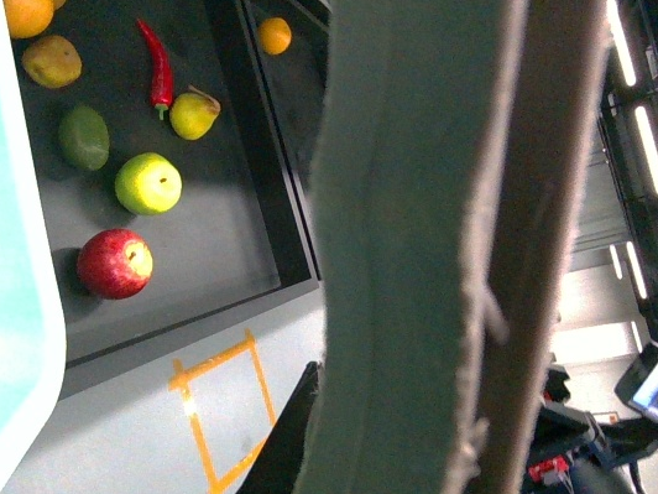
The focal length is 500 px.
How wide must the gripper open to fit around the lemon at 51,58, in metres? 0.06 metres
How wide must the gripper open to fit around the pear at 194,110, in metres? 0.06 metres
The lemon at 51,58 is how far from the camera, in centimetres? 55 centimetres
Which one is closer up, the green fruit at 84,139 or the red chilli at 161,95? the green fruit
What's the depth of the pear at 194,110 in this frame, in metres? 0.76 metres
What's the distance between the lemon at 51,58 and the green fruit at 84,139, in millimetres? 93 millimetres
